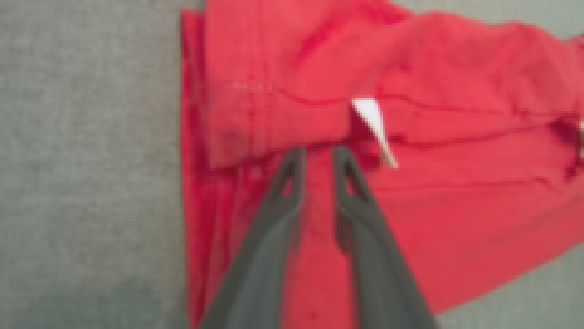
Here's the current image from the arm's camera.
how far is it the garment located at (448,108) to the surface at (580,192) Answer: 127 mm
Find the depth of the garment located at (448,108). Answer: 173 mm
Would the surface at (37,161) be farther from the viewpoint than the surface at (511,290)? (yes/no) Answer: No
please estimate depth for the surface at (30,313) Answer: 99 mm
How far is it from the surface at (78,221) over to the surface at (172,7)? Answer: 90 mm
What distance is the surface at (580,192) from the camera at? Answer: 208 mm
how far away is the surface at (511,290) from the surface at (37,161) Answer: 240 mm
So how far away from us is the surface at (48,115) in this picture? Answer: 108 mm
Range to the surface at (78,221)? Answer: 107 mm
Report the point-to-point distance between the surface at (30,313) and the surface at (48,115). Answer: 61 mm
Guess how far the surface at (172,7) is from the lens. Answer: 133 mm
